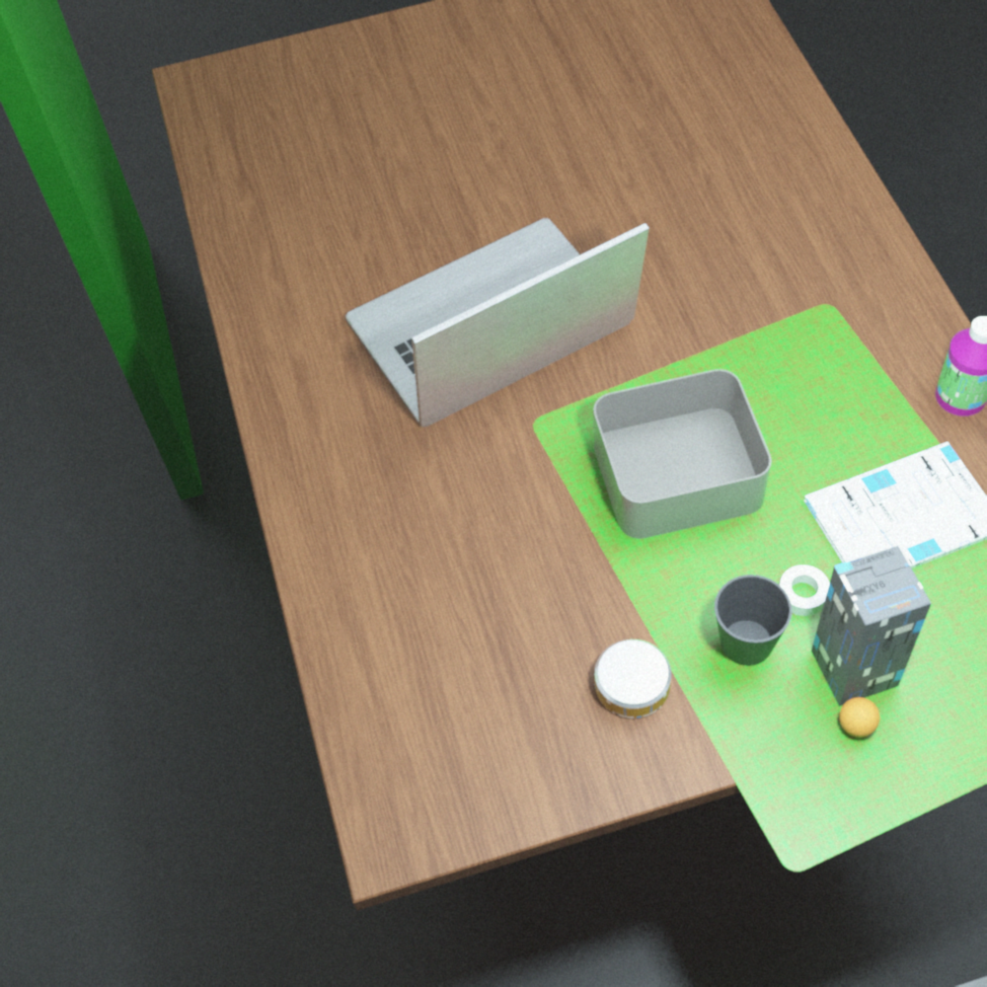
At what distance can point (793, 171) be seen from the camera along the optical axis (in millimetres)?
2059

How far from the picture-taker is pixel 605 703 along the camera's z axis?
161.4 cm

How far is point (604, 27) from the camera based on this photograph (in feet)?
7.38

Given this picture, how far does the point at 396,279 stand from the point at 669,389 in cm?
44.2

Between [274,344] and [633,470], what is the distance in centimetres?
51.9

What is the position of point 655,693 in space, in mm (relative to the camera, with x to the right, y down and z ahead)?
(179, 220, 1596)

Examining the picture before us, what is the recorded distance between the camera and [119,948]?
7.405 feet

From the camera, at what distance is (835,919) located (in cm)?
221.3

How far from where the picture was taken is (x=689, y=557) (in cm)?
172.6

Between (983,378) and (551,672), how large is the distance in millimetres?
635

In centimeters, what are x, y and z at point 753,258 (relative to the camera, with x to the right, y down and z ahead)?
(35.5, -32.1, 197.5)

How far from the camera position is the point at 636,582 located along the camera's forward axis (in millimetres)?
1712

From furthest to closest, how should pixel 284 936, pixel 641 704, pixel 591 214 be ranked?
pixel 284 936, pixel 591 214, pixel 641 704

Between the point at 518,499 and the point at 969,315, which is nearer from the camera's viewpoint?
the point at 518,499

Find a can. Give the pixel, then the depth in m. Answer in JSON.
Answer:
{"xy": [633, 678], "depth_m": 1.607}

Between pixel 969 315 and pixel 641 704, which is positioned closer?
pixel 641 704

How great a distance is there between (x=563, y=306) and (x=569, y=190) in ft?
1.13

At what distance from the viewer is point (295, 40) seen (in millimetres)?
2278
